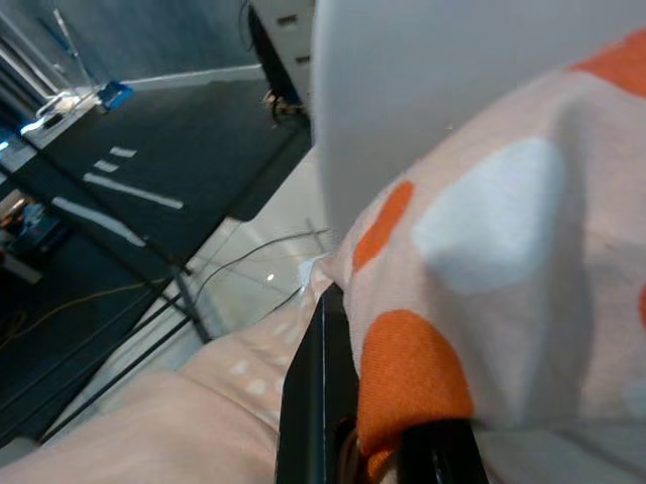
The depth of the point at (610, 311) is 6.2 cm.
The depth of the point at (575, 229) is 6.3 cm.
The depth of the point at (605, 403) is 6.6 cm.
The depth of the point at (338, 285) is 9.3 cm.
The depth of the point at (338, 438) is 6.2 cm.
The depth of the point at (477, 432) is 6.2 cm.
